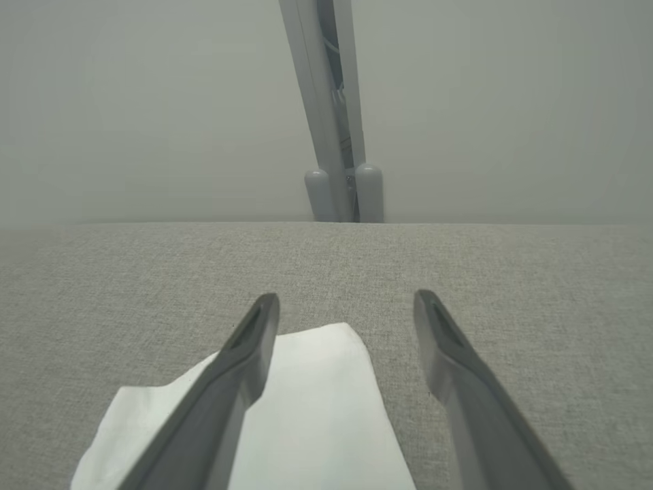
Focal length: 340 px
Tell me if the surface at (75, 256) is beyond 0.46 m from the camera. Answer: No
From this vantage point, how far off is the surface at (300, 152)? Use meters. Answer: It's about 0.472 m away.
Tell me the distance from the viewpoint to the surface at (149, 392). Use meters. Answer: The camera is 0.150 m from the surface at (149, 392).
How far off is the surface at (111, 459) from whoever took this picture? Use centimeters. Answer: Roughly 13.0 cm.
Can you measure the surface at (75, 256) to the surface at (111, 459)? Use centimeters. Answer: 16.6 cm or so.
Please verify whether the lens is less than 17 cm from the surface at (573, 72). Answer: No
